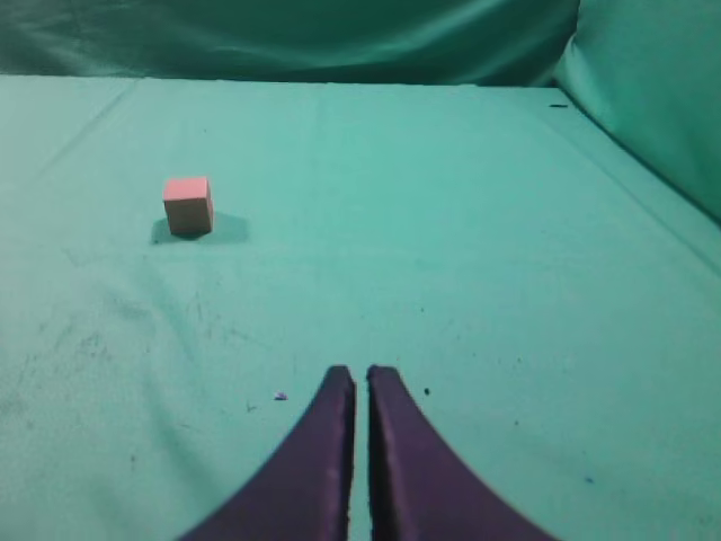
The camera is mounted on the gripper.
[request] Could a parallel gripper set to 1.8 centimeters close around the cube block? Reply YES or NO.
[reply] NO
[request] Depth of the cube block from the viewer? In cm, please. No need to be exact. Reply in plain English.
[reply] Relative to the camera, the cube block sits at a depth of 40 centimeters.
